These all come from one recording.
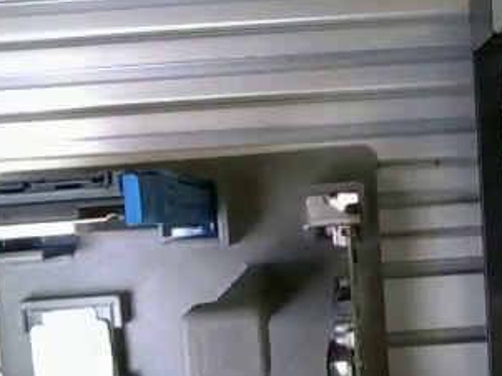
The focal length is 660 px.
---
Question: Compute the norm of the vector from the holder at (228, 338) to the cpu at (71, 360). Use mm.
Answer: 165 mm.

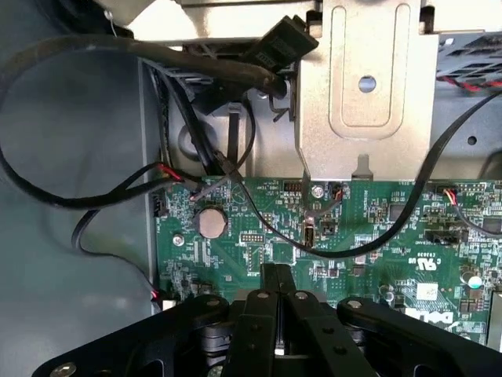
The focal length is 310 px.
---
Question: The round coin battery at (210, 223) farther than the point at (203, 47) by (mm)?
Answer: 82 mm.

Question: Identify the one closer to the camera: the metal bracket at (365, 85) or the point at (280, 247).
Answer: The metal bracket at (365, 85).

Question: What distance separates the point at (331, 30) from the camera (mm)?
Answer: 111 mm.

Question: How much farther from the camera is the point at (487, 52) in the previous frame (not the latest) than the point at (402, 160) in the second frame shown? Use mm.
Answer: 224 mm.

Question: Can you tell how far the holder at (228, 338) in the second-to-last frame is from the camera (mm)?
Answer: 223 mm.

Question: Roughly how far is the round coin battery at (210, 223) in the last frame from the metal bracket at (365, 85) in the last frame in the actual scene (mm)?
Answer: 131 mm.

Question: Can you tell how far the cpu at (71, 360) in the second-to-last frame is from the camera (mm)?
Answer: 357 mm.

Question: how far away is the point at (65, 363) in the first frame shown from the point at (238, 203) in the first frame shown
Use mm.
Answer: 126 mm.

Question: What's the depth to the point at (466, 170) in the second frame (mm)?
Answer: 204 mm.

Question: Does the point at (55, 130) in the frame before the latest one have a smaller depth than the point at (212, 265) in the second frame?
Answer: Nope.

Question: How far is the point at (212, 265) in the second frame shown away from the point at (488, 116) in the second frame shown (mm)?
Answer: 207 mm.

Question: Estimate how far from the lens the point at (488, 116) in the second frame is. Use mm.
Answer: 198 mm.

